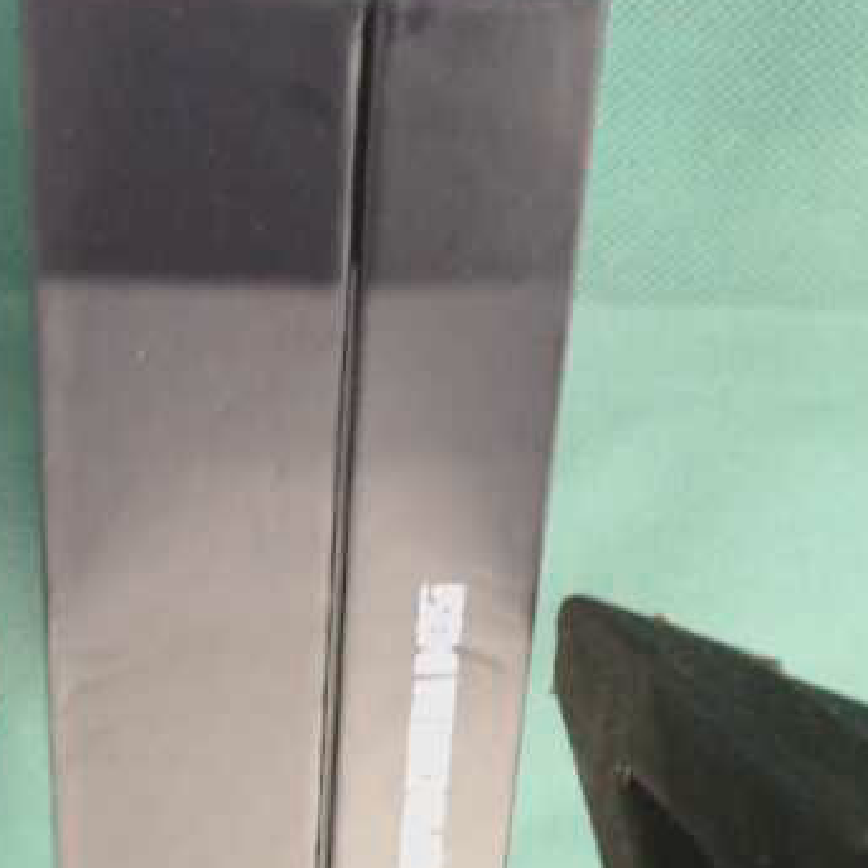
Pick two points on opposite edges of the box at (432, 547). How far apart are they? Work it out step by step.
True size ≈ 1.9 cm
Edges: (347, 542), (538, 555)
Size in the image = √((538 − 347)² + (555 − 542)²) = 191 px
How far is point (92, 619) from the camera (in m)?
0.163
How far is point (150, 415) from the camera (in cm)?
15.3
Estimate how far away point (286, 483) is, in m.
0.157
